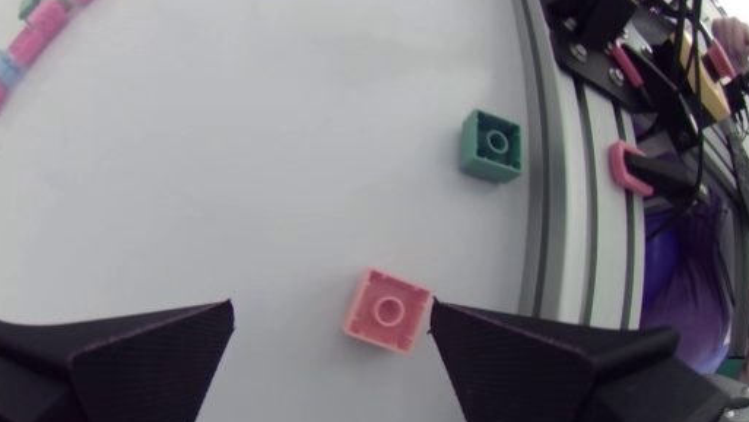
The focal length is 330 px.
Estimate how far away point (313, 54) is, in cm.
19.0
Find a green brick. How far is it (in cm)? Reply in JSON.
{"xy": [488, 159], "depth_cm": 15.7}
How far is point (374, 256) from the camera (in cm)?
16.7
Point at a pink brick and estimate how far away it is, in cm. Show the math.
Position in the image: (392, 300)
Edges: (374, 344), (398, 278)
Span in the image = √((398 - 374)² + (344 - 278)²) = 70 px
Actual span ≈ 3.2 cm
Depth = focal length · actual span / span in the image = 330 · 3.2 / 70 = 15.1 cm
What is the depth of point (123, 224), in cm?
16.4
